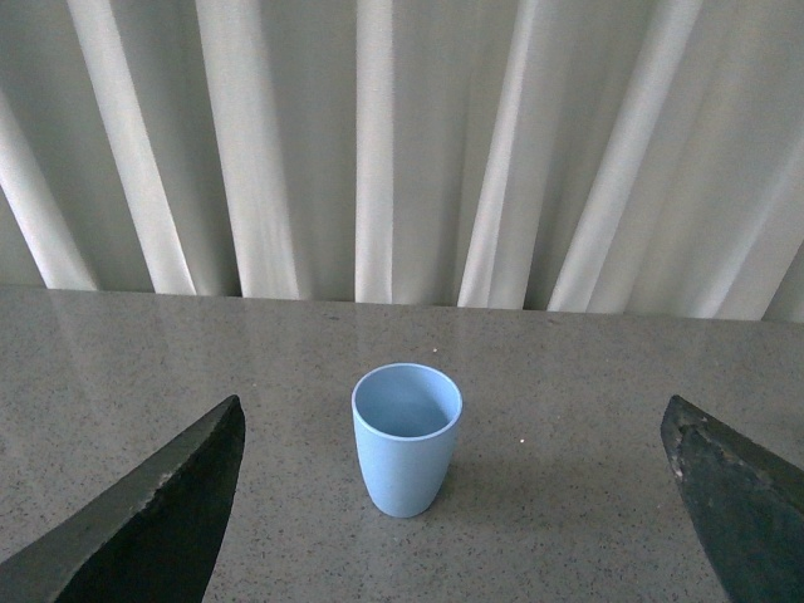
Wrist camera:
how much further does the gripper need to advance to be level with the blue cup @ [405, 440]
Around 15.7 centimeters
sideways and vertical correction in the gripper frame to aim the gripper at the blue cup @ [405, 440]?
Left by 0.6 centimeters, down by 16.2 centimeters
